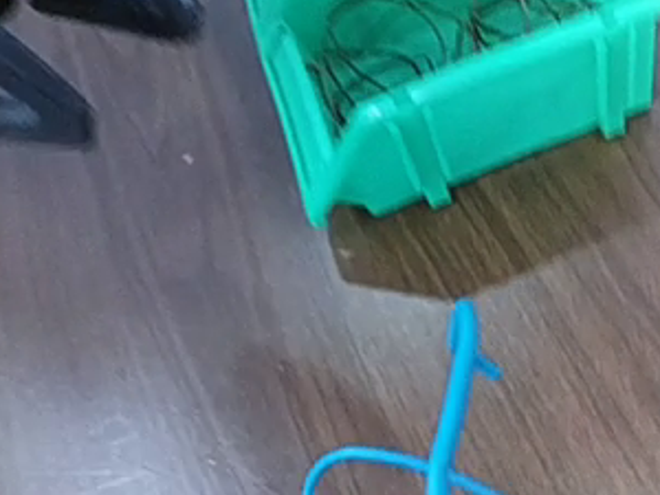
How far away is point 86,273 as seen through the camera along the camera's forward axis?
39.6cm

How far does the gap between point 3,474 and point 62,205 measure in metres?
0.16

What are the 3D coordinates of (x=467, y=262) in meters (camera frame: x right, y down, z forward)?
(0.061, 0.007, 0.328)

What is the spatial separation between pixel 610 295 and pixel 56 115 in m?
0.23

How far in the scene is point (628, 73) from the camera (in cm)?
29.7

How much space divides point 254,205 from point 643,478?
228 millimetres

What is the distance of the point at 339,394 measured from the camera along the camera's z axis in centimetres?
31.7

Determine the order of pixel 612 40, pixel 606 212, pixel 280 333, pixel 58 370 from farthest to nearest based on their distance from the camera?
pixel 58 370 > pixel 280 333 > pixel 606 212 > pixel 612 40

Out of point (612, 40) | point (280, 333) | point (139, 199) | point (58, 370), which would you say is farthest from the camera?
point (139, 199)

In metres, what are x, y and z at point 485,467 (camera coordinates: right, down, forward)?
(0.061, 0.087, 0.283)

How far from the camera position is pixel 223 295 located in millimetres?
360

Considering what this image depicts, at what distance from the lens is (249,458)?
1.036 feet

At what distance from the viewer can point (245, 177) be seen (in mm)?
392

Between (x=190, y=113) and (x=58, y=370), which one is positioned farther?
(x=190, y=113)

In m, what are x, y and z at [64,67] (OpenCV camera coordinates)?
(-0.188, -0.127, 0.496)

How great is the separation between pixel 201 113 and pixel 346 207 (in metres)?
0.12

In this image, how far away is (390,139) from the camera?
0.972 ft

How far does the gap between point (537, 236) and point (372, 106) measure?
98 mm

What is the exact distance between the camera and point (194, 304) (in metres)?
0.36

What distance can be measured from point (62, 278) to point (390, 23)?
0.23m

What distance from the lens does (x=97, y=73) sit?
0.48 meters

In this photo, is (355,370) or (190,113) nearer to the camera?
(355,370)
